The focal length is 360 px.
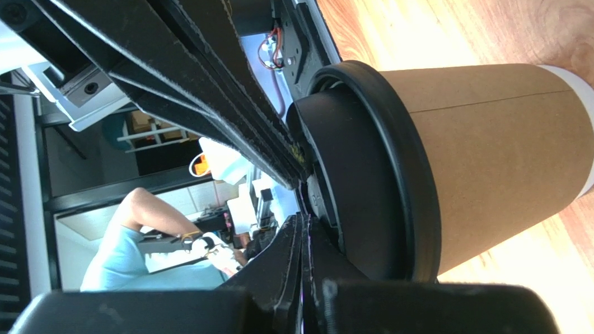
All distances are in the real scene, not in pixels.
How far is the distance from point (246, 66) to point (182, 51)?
0.020m

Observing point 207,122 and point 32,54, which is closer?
point 207,122

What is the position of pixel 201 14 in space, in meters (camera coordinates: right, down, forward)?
(-0.028, -0.045, 0.107)

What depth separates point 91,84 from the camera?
15.0 cm

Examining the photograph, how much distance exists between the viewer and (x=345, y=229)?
0.100 m

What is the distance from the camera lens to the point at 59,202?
158.06 inches

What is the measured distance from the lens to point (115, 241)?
1127 mm

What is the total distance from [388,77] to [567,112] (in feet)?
0.212

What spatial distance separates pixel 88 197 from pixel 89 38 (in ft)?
14.959

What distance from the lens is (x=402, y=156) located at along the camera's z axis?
96 millimetres

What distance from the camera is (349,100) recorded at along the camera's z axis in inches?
4.50

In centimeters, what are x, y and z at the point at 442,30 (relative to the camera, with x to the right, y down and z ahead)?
(8.0, -7.5, 19.9)

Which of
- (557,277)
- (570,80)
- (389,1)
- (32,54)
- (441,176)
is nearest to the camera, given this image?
(441,176)

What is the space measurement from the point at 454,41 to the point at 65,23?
17.5 centimetres

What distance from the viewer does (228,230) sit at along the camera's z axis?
1.125 m

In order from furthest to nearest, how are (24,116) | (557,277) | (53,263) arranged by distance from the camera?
(24,116)
(53,263)
(557,277)

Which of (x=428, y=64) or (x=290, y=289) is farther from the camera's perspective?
(x=428, y=64)

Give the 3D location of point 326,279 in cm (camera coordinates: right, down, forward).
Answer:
(0.7, 2.5, 8.0)

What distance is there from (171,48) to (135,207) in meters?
1.148

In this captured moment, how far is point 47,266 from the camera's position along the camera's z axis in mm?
3710

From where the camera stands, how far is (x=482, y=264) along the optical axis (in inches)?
8.30

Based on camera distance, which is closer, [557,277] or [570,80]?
[570,80]

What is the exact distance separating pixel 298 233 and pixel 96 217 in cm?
461.5
